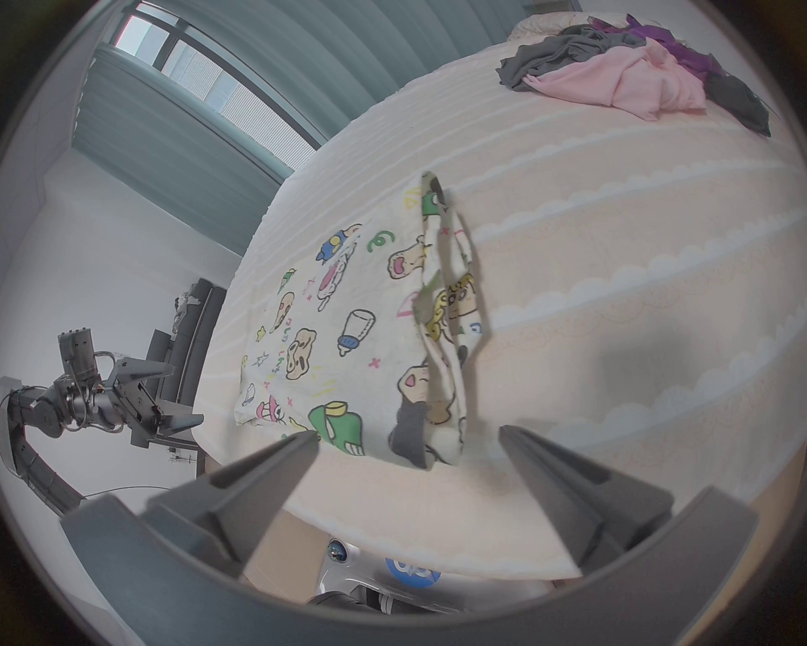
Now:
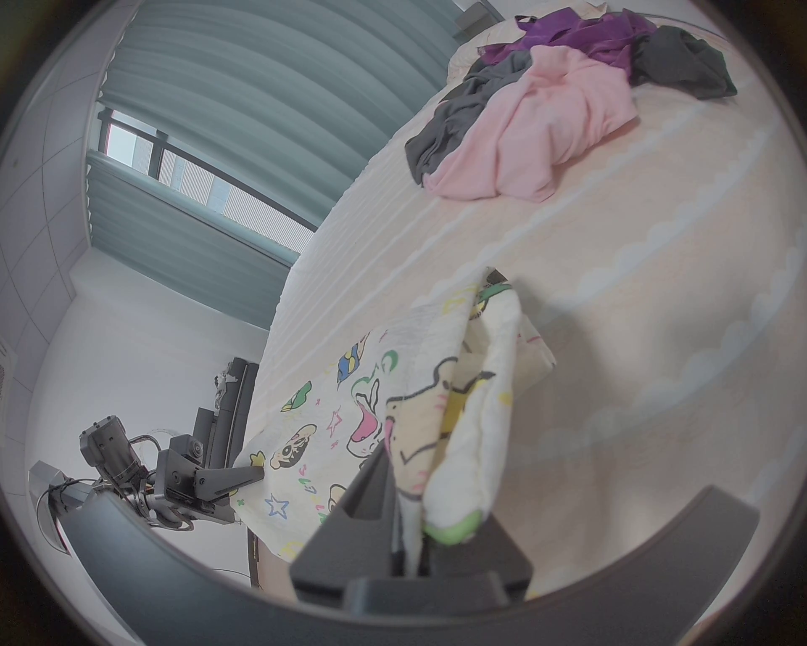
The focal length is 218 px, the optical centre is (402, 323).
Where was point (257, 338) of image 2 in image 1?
[228, 260]
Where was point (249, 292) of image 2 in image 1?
[229, 207]
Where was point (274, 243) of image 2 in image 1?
[270, 155]
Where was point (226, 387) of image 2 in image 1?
[187, 309]
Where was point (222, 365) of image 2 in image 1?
[185, 286]
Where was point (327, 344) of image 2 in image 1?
[380, 201]
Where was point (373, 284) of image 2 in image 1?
[463, 143]
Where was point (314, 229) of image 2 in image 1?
[319, 144]
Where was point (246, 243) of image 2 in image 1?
[240, 150]
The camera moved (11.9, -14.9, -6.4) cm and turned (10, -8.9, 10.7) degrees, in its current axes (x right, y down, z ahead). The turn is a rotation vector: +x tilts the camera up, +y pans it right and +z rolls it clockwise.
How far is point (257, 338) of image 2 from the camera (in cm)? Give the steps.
Same point in image 1: (228, 260)
Lens distortion: too large to triangulate
Depth ≈ 233.1 cm
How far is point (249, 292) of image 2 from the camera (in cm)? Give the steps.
Same point in image 1: (229, 207)
Lens distortion: too large to triangulate
Depth ≈ 196.1 cm
